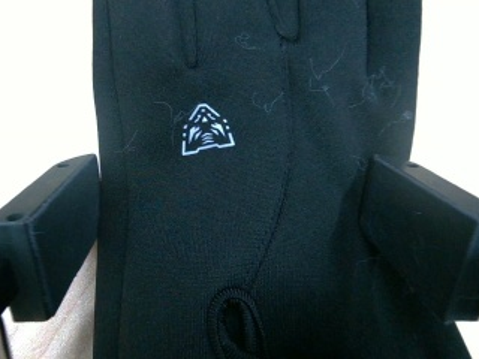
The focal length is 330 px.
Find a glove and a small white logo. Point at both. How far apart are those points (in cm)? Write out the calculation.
Glove: at (229, 68), depth ≈ 10.6 cm
Small white logo: at (207, 130), depth ≈ 10.1 cm
Offset in the image plane ≈ 2.3 cm
Depth offset = 10.6 - 10.1 = 0.5 cm
Distance = sqrt(offset in the image plane^2 + depth offset^2) = sqrt(2.3^2 + 0.5^2) = 2.4 cm
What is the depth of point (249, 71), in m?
0.106
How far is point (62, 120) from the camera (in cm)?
11.0
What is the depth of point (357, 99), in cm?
10.7
